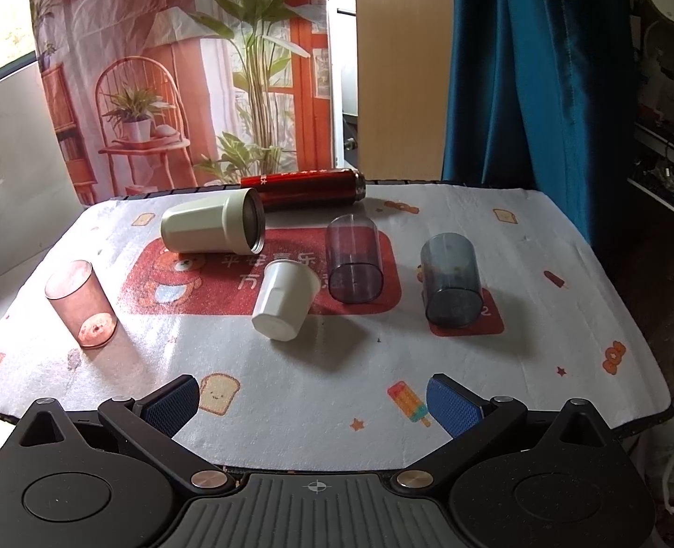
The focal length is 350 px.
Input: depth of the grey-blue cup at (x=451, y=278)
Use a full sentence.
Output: Along the camera's viewing axis, the grey-blue cup at (x=451, y=278) is 13.5 inches out.
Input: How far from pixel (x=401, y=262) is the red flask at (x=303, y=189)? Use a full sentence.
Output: Between the red flask at (x=303, y=189) and pixel (x=401, y=262), the distance is 7.5 inches.
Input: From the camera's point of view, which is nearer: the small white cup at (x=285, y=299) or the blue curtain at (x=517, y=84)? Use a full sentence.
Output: Between the blue curtain at (x=517, y=84) and the small white cup at (x=285, y=299), the nearer to the camera turns out to be the small white cup.
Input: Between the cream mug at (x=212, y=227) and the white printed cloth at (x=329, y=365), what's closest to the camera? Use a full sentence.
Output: Of the two, the cream mug at (x=212, y=227) and the white printed cloth at (x=329, y=365), the one nearest the camera is the white printed cloth.
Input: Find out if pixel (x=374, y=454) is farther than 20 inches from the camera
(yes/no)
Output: No.
